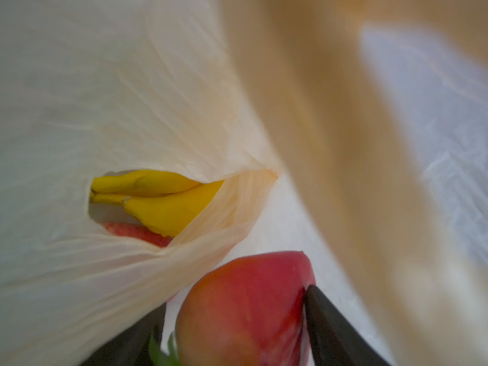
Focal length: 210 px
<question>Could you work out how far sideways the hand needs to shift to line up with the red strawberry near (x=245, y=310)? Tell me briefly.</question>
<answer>Something like 0.003 metres right.</answer>
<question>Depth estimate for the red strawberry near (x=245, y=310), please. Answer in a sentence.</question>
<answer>It's about 0.076 metres away.</answer>
